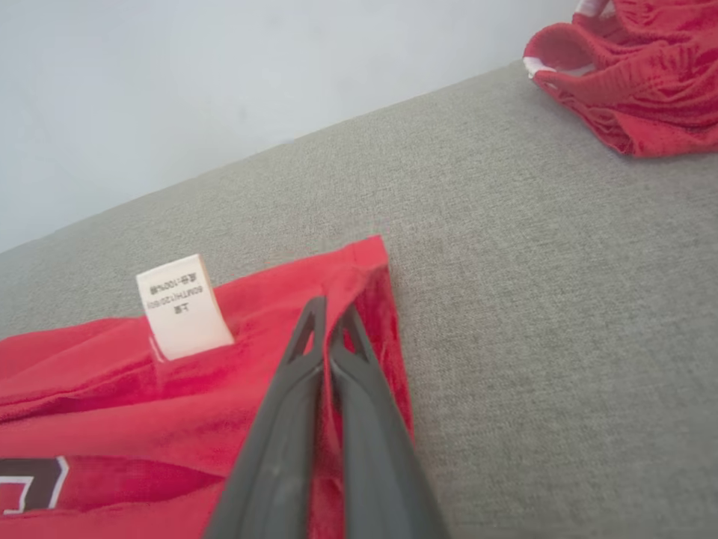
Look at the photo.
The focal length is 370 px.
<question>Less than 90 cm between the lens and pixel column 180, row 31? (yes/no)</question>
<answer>Yes.</answer>
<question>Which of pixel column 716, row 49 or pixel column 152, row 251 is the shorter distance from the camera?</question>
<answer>pixel column 716, row 49</answer>
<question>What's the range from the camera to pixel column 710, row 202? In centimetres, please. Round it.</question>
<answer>15</answer>
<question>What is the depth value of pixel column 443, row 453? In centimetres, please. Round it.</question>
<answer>11</answer>
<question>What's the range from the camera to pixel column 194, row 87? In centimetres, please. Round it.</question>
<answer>49</answer>
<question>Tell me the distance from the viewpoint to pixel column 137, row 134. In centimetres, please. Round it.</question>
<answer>52</answer>
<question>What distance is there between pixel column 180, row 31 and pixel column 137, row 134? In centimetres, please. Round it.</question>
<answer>16</answer>
